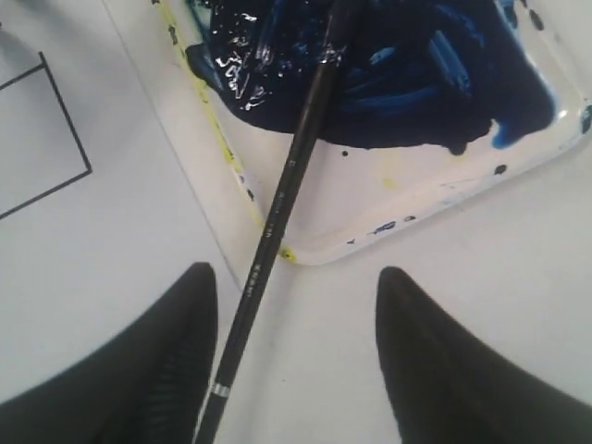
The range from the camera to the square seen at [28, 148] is 30.6 centimetres.
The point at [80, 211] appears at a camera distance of 29.1 centimetres.
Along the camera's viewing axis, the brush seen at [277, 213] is 26.7 centimetres out.
